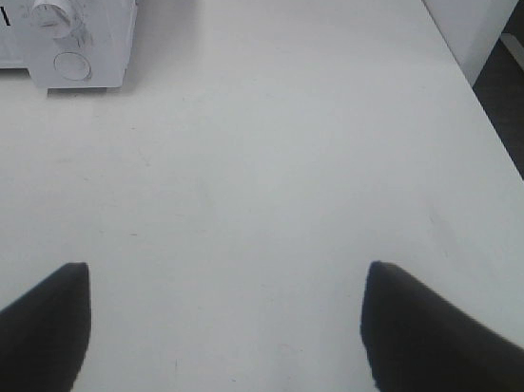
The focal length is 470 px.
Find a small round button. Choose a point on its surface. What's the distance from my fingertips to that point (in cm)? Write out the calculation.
Where the fingertips would meet: pixel (228, 296), depth: about 12.0 cm
Small round button: pixel (72, 65), depth: about 48.8 cm
Ahead = object depth - fingertip depth = 48.8 - 12.0 = 36.8 cm
Right of the fingertips: about -15.9 cm
Down from the fingertips: about -14.1 cm
Straight-line distance = sqrt(ahead^2 + right^2 + down^2) = sqrt(36.8^2 + (-15.9)^2 + (-14.1)^2) = 42.5 cm
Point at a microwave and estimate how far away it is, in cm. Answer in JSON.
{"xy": [58, 21], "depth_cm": 42.9}
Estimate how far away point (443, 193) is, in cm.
44.5
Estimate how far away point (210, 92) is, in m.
0.533
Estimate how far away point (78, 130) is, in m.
0.494
